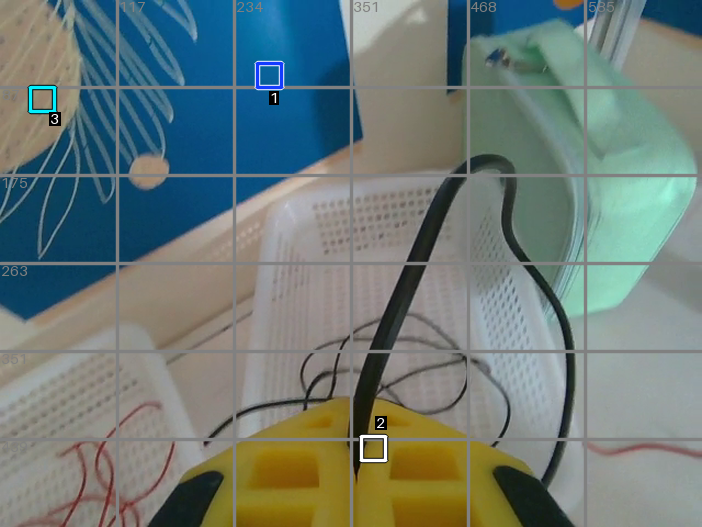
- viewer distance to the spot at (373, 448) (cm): 7.0
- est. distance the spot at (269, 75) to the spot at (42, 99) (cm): 18.4
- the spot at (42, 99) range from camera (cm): 32.3
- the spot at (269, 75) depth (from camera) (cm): 40.4
